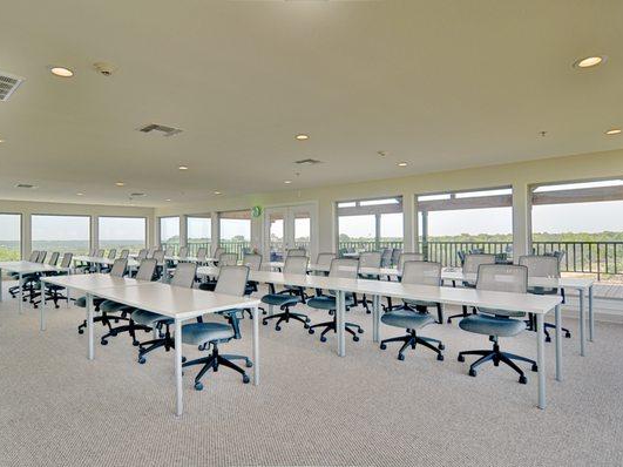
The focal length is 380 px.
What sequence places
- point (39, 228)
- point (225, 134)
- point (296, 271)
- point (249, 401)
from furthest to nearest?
point (39, 228) > point (296, 271) > point (225, 134) > point (249, 401)

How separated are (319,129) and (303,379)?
2.59m

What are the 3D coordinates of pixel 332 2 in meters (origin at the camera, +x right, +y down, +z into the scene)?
(0.11, -1.17, 1.95)

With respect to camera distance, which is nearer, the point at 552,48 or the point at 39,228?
the point at 552,48

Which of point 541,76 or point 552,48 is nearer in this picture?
point 552,48

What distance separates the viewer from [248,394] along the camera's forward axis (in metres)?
2.93

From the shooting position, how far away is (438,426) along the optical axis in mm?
2463

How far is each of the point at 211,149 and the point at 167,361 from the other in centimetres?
275

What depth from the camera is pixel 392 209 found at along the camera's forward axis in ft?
26.8

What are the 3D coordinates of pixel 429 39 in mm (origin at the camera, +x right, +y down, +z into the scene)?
(716, -1173, 2331)

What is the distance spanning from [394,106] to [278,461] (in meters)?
2.95

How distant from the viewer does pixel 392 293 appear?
358 centimetres

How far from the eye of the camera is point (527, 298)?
3.15 metres

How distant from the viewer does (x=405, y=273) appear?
425 centimetres

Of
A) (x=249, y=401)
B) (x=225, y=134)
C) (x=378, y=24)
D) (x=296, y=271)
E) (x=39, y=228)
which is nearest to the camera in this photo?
(x=378, y=24)

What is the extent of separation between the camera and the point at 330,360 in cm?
374

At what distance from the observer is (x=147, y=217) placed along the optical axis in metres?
13.9

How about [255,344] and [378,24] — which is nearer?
[378,24]

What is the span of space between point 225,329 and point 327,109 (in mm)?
2171

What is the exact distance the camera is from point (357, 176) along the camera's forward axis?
756 cm

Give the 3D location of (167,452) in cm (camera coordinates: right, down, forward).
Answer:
(-82, 124, 216)

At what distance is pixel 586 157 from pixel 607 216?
3.51ft

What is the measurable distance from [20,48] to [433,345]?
4.23 metres
